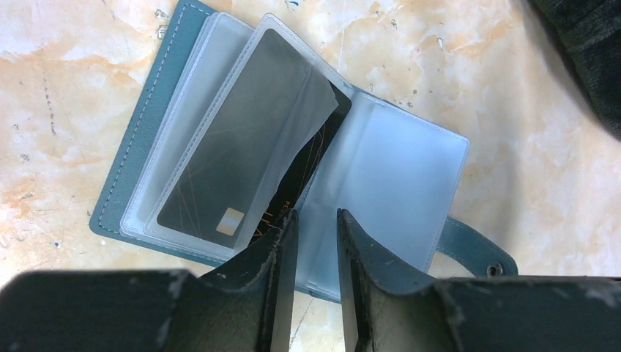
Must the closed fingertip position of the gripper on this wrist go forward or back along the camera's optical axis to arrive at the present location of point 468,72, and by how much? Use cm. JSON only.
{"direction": "forward", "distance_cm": 3.1}

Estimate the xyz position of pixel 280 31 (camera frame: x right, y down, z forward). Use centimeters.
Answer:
(-1.4, -5.6, 12.2)

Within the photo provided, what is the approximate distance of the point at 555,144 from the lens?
20.5 cm

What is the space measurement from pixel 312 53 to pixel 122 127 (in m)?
0.085

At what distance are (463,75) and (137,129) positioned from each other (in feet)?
0.559

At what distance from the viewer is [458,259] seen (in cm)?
16.1

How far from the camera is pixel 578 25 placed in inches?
6.68

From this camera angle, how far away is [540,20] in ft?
0.634

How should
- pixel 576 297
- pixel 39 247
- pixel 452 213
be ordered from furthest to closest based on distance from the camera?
1. pixel 452 213
2. pixel 39 247
3. pixel 576 297

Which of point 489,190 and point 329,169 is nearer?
point 329,169

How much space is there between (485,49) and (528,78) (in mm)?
37

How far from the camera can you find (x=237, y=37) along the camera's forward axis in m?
0.126

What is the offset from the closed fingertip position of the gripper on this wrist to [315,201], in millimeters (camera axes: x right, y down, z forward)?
(0, -7, 2)

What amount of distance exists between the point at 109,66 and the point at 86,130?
0.090 feet

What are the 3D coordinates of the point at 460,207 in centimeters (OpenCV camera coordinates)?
(8.6, 1.9, 18.6)

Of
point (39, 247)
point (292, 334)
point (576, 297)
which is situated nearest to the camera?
point (576, 297)

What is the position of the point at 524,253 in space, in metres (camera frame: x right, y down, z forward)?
(0.136, 0.050, 0.204)

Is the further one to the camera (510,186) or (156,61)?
(510,186)

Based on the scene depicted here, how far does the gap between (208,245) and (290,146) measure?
0.177 feet

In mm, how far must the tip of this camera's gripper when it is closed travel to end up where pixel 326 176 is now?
20

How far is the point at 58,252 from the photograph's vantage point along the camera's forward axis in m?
0.127

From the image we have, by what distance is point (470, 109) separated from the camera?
7.19 inches

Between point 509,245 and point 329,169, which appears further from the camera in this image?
point 509,245

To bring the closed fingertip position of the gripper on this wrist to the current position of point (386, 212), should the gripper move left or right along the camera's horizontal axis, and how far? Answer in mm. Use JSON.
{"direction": "right", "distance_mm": 34}

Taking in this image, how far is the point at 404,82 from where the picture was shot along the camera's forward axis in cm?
16.8

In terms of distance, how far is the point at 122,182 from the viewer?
0.130 meters

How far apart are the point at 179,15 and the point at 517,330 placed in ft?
0.483
